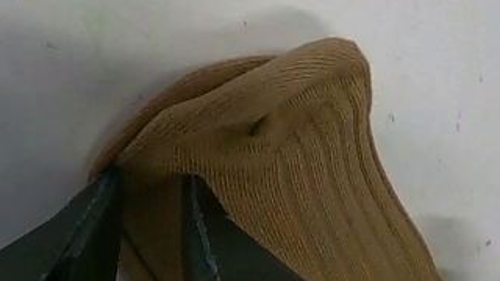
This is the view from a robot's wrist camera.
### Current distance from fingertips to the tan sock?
4.2 centimeters

